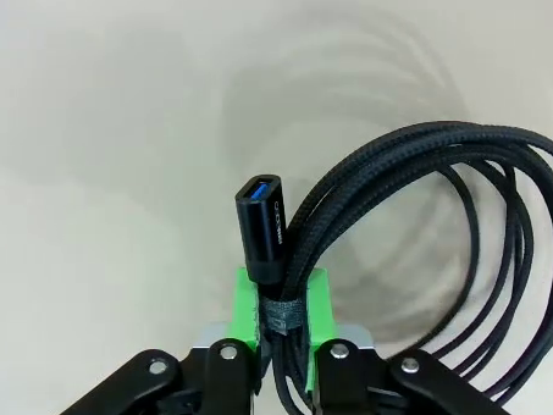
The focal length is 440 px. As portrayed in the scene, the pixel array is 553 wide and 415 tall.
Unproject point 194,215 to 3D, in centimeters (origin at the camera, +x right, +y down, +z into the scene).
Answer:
(-3.3, 0.3, 17.9)

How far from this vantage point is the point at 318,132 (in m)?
0.171

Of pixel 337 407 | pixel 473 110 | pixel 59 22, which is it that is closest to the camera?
pixel 337 407

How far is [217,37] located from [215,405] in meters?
0.127

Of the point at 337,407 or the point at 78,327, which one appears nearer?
the point at 337,407

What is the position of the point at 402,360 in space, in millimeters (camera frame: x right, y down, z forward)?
(31, 38, 101)

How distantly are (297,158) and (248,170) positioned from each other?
0.065 feet

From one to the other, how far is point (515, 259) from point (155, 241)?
168 mm

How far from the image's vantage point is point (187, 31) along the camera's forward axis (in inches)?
6.07

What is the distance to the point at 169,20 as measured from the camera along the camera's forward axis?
152 mm

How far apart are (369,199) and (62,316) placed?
153 millimetres

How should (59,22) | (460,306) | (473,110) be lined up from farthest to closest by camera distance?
(460,306) → (473,110) → (59,22)

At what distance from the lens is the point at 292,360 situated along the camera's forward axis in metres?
0.147

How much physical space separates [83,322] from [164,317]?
40mm

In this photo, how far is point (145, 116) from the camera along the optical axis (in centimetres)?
16.3

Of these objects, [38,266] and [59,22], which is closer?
[59,22]

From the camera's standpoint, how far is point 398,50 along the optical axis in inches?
6.40

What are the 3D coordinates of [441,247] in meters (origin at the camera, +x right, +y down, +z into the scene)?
(0.076, 0.019, 0.194)

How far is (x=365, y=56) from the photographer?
0.163 m

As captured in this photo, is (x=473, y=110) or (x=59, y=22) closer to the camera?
(x=59, y=22)

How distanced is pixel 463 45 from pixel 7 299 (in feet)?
0.779

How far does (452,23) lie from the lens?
16.0 cm

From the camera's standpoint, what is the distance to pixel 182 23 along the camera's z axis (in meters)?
0.153
